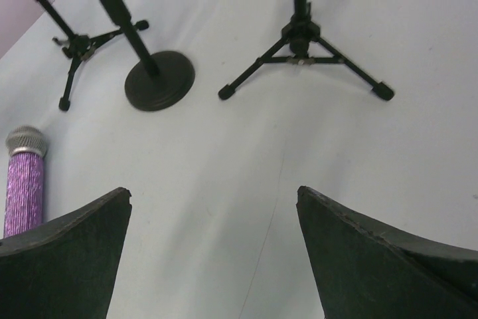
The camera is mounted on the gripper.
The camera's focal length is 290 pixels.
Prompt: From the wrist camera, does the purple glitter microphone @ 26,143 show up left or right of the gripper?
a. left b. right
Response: a.

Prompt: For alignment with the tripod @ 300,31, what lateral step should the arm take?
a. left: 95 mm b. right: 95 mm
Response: b.

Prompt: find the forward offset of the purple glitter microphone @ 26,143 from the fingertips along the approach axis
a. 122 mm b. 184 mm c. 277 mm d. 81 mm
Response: b.

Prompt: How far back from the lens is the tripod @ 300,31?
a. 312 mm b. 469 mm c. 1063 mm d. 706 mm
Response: a.

